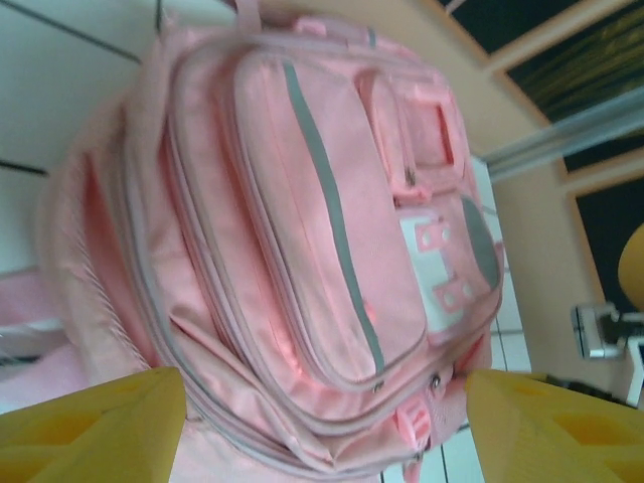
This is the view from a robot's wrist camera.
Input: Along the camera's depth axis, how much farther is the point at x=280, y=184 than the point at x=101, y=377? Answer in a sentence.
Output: The range offset of the point at x=280, y=184 beyond the point at x=101, y=377 is 60 mm.
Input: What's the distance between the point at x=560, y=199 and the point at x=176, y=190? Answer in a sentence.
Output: Measured in 3D, the distance from the point at x=560, y=199 to the point at x=176, y=190 is 697 mm.
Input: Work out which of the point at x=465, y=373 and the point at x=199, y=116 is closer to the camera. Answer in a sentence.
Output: Comparing how far the point at x=465, y=373 and the point at x=199, y=116 are from the camera, the nearer is the point at x=199, y=116.
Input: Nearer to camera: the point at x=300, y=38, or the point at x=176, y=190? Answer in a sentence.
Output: Depth-wise, of the point at x=300, y=38 and the point at x=176, y=190, the nearer is the point at x=176, y=190.
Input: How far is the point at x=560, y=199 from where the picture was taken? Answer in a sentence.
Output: The point at x=560, y=199 appears at a camera distance of 685 mm.
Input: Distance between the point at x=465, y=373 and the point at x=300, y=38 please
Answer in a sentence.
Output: The distance of the point at x=465, y=373 from the point at x=300, y=38 is about 343 mm.
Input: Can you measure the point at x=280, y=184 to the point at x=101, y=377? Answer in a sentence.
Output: The 3D distance between the point at x=280, y=184 and the point at x=101, y=377 comes to 134 mm.
